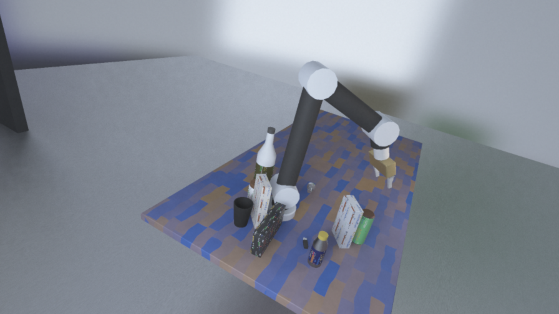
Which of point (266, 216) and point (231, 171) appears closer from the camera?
point (266, 216)

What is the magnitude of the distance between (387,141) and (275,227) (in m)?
0.499

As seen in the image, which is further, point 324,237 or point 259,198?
point 259,198

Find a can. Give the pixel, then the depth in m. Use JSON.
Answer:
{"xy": [364, 227], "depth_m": 1.031}

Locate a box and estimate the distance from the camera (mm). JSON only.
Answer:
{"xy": [347, 221], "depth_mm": 1000}

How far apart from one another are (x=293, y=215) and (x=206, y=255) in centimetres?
36.4

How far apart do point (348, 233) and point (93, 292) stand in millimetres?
1294

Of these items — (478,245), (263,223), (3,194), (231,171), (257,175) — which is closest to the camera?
(263,223)

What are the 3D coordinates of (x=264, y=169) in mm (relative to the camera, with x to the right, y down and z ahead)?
(-61, 51, 1160)

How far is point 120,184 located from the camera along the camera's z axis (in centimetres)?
218.6

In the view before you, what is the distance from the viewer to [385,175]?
3.636 ft

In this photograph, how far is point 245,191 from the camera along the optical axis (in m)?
1.240

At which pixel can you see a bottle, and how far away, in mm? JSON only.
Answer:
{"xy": [318, 250], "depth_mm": 908}

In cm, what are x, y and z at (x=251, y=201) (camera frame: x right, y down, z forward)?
(-10.2, 16.0, 104.1)

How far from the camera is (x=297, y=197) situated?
1.078m

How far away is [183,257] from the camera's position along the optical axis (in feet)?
5.595

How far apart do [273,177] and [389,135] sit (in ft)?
1.484

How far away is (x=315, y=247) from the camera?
0.909 m

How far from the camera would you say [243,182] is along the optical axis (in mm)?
1295

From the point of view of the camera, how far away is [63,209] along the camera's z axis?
186.9 cm
